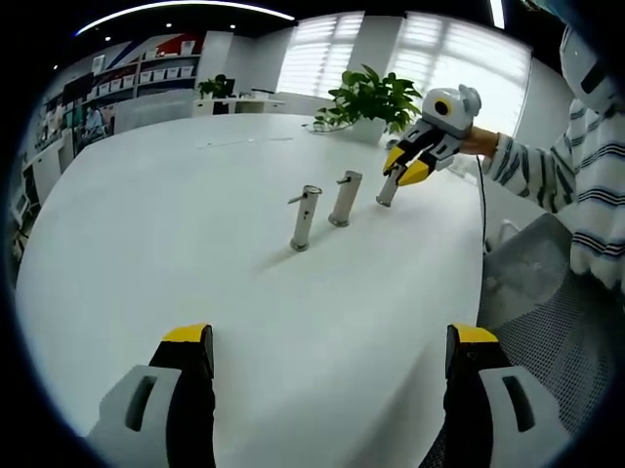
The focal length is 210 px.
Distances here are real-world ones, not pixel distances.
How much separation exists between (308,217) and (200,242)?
106 mm

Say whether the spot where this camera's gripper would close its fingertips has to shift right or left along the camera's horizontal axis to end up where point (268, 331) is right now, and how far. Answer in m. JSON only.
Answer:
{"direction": "left", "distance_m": 0.043}

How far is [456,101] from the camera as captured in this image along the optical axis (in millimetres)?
193

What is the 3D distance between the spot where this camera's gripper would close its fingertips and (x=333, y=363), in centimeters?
2.5

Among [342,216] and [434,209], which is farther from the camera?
[434,209]

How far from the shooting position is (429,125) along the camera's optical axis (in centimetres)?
26.3

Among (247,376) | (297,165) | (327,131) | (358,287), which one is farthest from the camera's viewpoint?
(327,131)

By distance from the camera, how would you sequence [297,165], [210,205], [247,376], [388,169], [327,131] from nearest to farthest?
1. [247,376]
2. [210,205]
3. [388,169]
4. [297,165]
5. [327,131]

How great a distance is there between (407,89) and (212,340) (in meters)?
0.974

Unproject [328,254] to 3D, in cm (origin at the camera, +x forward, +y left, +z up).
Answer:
(20.3, -0.3, -1.7)

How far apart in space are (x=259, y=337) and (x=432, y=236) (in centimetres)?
28.0

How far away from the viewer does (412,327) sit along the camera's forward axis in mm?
155

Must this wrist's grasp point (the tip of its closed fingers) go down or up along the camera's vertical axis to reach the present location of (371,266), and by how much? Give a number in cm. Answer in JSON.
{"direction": "up", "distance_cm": 3.0}

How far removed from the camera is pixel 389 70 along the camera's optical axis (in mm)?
1888

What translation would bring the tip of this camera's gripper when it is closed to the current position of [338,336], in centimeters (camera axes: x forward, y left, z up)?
(2.1, -0.6, -1.3)

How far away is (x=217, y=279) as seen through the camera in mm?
147

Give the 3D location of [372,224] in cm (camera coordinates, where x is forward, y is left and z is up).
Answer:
(27.1, -6.3, 1.8)

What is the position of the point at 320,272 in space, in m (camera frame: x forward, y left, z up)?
(0.183, 0.004, -0.031)

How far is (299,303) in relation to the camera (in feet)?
0.498

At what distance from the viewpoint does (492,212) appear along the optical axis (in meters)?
1.683

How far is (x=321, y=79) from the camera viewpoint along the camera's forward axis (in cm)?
262.6

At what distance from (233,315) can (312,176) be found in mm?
278

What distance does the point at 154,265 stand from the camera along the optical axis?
134 millimetres

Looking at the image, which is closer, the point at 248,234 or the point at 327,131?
the point at 248,234

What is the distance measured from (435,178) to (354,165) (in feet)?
1.229

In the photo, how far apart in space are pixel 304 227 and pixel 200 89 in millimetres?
3395

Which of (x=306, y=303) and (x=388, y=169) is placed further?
(x=388, y=169)
